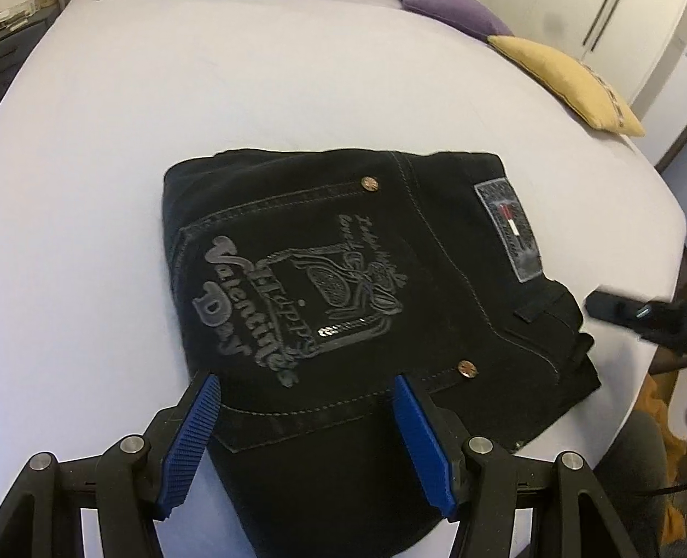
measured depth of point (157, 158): 28.1 cm
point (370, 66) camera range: 48.4 cm
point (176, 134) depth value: 30.4 cm
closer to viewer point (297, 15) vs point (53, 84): point (53, 84)
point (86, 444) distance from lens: 14.9 cm
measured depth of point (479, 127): 46.6 cm
